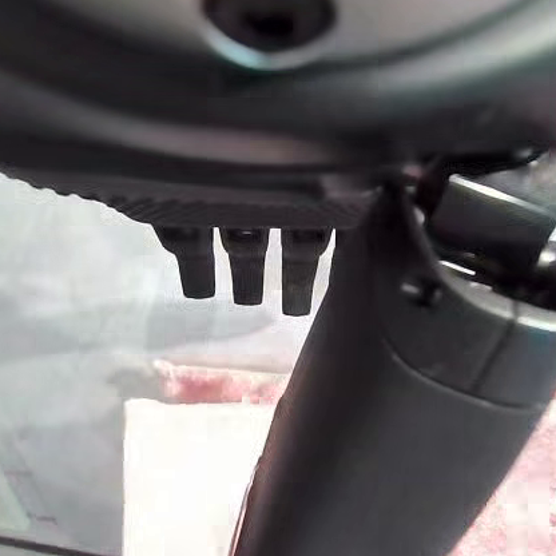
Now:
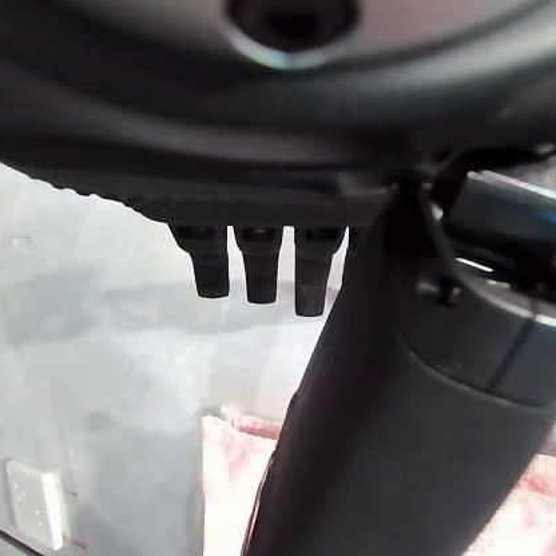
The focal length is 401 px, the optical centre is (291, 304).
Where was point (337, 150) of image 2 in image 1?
on the gripper
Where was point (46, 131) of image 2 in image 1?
on the gripper
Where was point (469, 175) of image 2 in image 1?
on the gripper
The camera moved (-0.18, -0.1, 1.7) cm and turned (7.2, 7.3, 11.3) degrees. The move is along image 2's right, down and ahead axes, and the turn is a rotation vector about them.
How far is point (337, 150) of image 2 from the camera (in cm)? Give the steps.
In image 1: it moves with the camera, so can't triangulate
Depth by eye ≈ 5.1 cm
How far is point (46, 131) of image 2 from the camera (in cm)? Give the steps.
In image 1: it moves with the camera, so can't triangulate
Depth by eye ≈ 4.7 cm
